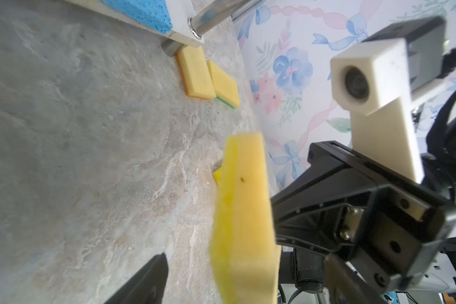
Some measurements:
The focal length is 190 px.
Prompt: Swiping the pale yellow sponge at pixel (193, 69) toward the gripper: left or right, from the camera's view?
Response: right

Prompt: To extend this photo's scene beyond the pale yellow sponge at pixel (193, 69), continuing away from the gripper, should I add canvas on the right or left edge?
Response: left

